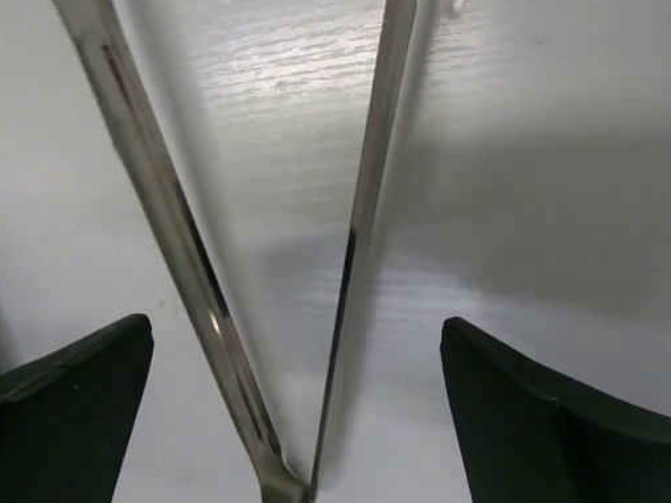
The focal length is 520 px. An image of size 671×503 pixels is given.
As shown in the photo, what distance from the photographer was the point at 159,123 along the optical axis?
0.587 feet

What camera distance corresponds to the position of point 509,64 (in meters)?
0.140

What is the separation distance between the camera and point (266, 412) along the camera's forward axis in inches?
8.30

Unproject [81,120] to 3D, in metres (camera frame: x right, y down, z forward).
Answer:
(-0.094, -0.049, 0.188)

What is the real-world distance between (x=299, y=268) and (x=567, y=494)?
0.118 metres

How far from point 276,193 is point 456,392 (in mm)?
85

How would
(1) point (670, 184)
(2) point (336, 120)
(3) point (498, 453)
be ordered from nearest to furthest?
(3) point (498, 453), (1) point (670, 184), (2) point (336, 120)

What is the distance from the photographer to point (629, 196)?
14.2 cm

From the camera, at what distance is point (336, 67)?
6.06 inches

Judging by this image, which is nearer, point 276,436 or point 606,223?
point 606,223

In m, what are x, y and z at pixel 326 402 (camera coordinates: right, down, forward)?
(-0.003, 0.058, 0.199)

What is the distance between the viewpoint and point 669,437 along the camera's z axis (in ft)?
0.216

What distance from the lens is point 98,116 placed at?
0.186 m

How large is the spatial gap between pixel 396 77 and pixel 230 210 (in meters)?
0.073

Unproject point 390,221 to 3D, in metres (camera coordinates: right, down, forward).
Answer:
(0.017, -0.010, 0.165)

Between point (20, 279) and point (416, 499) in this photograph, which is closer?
point (416, 499)

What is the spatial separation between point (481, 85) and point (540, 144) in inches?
0.91

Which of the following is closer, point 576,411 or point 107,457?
point 576,411

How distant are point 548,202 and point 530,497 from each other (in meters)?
0.085

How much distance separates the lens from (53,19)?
0.582 feet

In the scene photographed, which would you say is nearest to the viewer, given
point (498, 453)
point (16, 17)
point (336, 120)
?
point (498, 453)

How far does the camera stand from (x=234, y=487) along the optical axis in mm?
234
